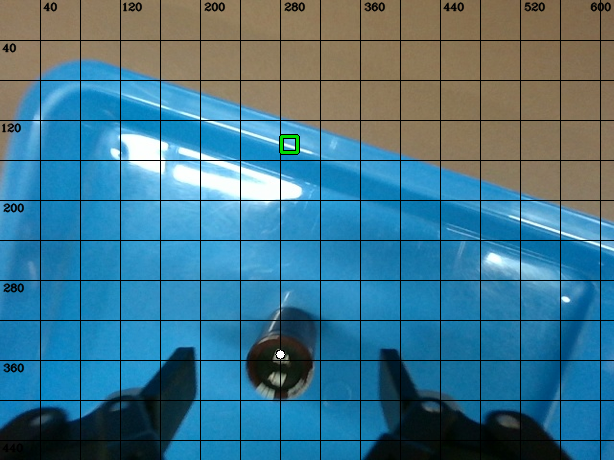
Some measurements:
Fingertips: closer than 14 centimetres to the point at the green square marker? yes
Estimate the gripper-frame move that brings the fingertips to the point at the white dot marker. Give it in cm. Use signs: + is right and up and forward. -0.2, 1.0, -0.2
